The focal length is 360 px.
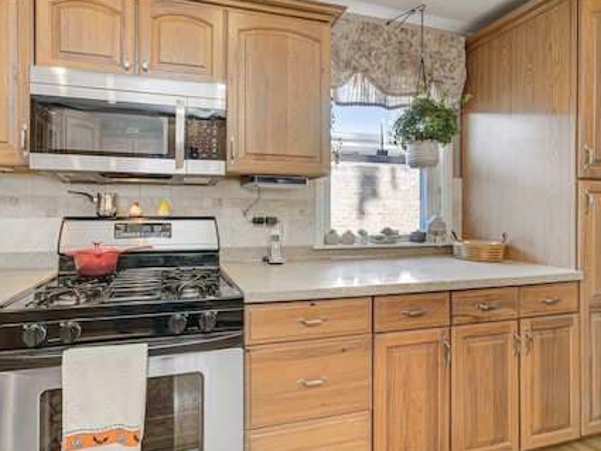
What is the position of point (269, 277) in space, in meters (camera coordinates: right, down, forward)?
(-0.16, 0.24, 1.68)

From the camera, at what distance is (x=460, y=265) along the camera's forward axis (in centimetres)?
223

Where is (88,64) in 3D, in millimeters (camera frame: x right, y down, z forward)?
(-930, -705, 1415)

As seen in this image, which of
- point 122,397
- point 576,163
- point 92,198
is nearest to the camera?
point 122,397

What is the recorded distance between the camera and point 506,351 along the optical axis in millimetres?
1906

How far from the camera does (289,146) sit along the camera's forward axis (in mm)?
1808

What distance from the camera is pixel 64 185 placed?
1700mm

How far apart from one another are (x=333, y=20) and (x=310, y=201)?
1.01m

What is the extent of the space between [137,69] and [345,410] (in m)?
1.75

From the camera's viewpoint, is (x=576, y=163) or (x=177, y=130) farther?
(x=576, y=163)

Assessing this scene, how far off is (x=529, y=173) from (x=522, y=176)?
0.14 feet

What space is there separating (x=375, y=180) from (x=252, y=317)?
5.02ft

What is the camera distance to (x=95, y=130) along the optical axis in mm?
1420

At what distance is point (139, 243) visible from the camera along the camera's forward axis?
5.75 ft

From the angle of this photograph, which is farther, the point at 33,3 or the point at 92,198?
the point at 92,198

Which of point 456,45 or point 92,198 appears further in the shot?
point 456,45

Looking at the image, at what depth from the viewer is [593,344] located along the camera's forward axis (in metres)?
2.15

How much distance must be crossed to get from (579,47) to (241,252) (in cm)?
212

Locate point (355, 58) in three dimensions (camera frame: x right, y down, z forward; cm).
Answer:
(33, -107, 231)

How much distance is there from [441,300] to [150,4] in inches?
74.8

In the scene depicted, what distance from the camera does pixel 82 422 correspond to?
1.11 meters

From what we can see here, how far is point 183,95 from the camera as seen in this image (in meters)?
1.56

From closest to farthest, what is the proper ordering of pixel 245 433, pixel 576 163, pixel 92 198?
pixel 245 433 → pixel 92 198 → pixel 576 163
